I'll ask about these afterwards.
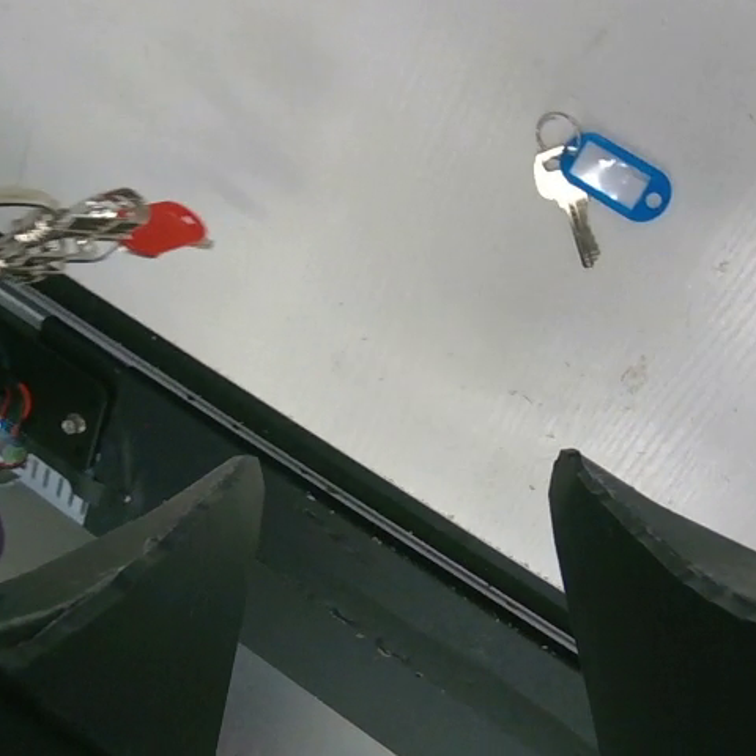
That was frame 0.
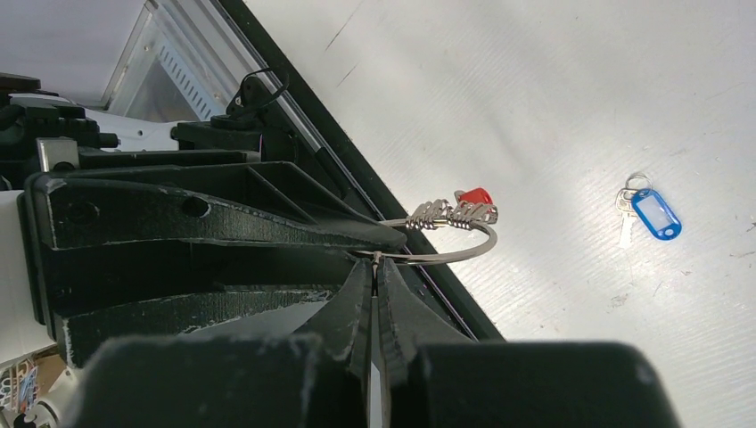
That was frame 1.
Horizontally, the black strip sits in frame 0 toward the left.
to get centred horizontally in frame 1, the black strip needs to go right.
